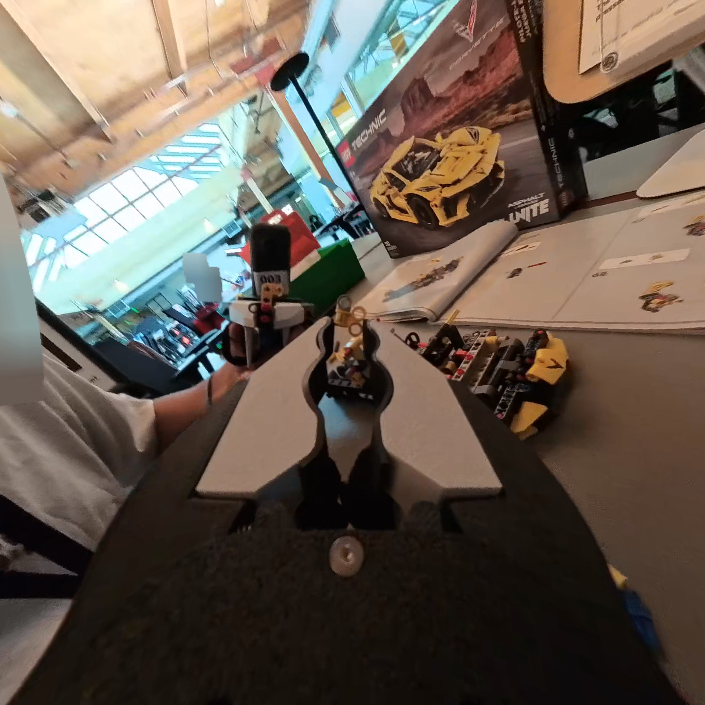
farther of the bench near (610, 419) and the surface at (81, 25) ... The surface at (81, 25)
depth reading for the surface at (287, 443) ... 2.9 in
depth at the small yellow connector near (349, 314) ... 5.9 in
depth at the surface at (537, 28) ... 12.2 in
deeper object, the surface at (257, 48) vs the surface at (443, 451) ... The surface at (257, 48)
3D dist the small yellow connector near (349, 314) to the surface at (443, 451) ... 3.6 in
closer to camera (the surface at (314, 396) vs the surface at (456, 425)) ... The surface at (456, 425)
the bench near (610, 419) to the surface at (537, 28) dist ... 16.0 in
